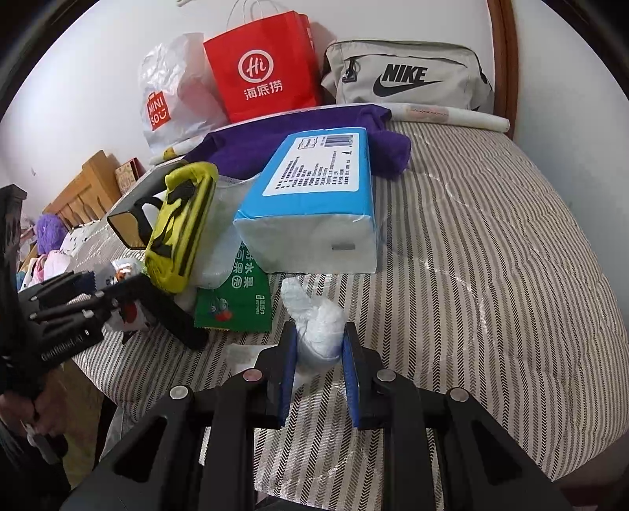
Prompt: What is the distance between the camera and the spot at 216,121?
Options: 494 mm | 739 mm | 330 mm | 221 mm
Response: 494 mm

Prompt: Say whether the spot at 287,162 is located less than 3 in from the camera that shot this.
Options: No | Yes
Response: No

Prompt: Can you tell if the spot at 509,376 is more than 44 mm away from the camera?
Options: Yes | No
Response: Yes

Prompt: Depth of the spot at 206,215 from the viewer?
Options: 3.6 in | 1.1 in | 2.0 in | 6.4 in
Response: 6.4 in

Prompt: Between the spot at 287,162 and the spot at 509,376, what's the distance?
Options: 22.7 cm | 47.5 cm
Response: 22.7 cm

